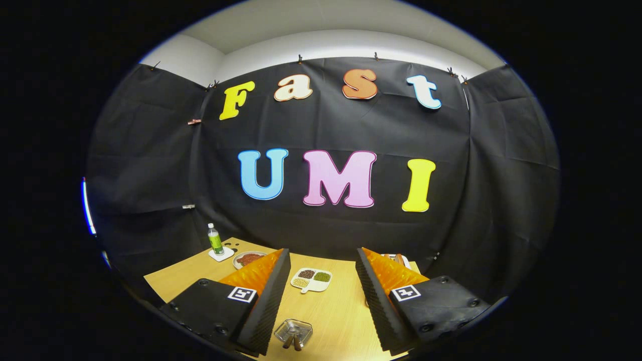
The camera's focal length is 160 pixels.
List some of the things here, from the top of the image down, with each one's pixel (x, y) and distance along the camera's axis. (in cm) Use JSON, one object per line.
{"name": "yellow letter F", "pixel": [236, 95], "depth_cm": 83.3}
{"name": "blue letter U", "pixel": [248, 159], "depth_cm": 88.1}
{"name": "yellow letter I", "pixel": [421, 170], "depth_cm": 72.4}
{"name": "purple letter M", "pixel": [356, 173], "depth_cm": 78.7}
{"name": "green plastic bottle", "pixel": [213, 235], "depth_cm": 69.1}
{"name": "white divided plate", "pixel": [313, 285], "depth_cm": 56.3}

